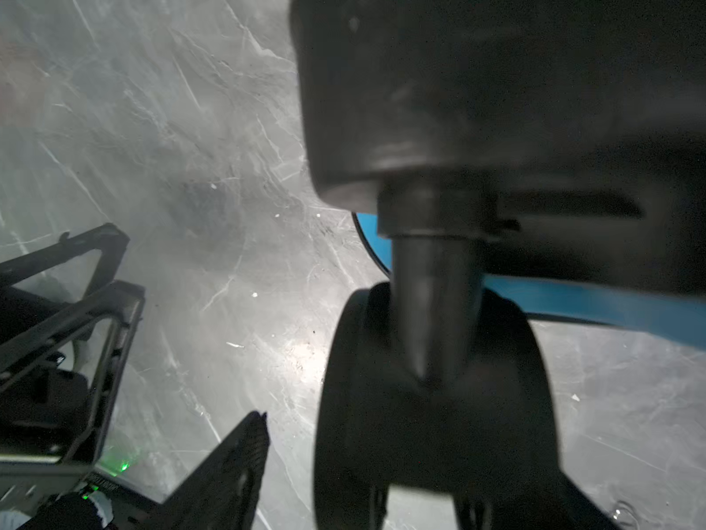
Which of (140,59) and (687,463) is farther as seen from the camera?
(140,59)

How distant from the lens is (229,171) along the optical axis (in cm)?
28.7

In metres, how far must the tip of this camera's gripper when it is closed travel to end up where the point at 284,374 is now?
0.213

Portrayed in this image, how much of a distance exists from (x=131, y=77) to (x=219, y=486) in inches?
14.61

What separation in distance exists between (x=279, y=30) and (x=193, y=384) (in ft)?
1.068

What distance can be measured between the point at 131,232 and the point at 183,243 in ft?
0.201

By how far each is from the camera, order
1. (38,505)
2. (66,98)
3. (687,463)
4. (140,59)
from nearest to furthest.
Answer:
(38,505) → (687,463) → (140,59) → (66,98)

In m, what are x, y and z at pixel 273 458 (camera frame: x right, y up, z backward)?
(-0.075, -0.176, -0.301)

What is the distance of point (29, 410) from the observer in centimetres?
14.0

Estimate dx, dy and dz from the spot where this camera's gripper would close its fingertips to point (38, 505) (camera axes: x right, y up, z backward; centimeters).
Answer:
(-15.1, -5.6, -5.7)

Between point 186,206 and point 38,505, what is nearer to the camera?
point 38,505

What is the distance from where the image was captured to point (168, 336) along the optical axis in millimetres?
319

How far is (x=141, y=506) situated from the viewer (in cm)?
33.6

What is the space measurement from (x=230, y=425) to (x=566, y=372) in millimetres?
309

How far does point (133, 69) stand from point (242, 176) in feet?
0.504

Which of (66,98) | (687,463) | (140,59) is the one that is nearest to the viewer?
(687,463)

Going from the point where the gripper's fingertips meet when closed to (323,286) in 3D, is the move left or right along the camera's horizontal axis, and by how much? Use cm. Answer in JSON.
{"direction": "left", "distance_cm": 3.1}

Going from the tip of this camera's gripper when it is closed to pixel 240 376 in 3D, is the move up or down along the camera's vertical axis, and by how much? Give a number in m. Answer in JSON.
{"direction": "down", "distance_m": 0.054}

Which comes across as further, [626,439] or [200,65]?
[200,65]

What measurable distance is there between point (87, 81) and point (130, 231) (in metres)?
0.148

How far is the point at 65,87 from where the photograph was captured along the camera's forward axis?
0.325 m

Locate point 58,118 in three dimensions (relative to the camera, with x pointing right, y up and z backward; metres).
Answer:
(-0.306, 0.144, -0.330)

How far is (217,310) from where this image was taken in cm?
30.3

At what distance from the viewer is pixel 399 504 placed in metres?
0.273

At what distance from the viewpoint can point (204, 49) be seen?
0.930ft

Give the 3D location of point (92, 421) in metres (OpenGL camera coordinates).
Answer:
(-0.121, -0.068, -0.151)

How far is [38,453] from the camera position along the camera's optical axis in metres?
0.138
